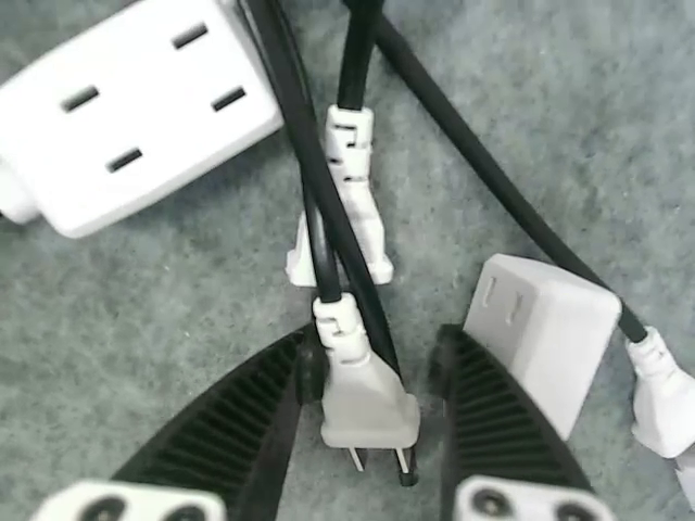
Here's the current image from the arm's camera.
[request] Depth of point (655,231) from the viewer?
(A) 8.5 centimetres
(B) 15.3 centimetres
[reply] B
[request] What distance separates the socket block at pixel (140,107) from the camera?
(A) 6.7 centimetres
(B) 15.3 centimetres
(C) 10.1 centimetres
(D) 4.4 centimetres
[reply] C
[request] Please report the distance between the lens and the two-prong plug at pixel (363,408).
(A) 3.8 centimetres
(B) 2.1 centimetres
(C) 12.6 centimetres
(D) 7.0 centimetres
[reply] C
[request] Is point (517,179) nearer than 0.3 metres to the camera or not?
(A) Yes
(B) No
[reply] A
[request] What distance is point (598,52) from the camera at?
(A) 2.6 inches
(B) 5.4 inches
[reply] B
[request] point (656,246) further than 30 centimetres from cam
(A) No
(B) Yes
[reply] A
